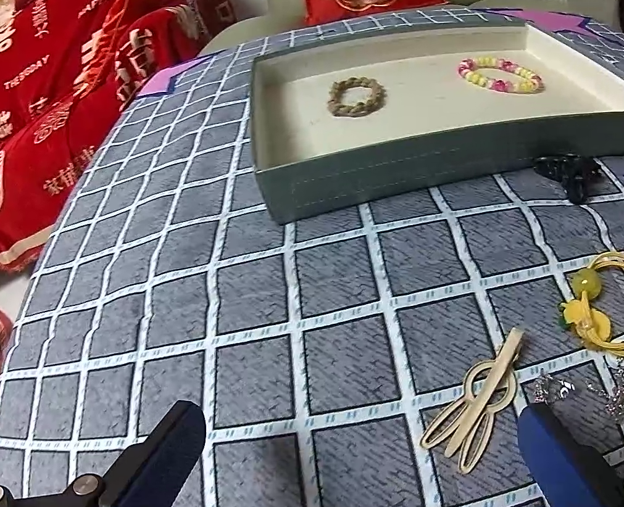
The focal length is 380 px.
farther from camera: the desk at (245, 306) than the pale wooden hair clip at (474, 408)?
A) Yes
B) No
A
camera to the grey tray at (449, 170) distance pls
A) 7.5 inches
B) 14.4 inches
A
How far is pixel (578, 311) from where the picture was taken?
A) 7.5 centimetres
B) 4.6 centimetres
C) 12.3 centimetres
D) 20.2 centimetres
C
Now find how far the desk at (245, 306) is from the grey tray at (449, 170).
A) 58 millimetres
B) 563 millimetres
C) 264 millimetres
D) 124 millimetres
D
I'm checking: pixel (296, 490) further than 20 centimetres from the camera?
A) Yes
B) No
B
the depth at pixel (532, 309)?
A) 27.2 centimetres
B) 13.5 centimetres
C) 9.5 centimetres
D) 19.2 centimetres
B
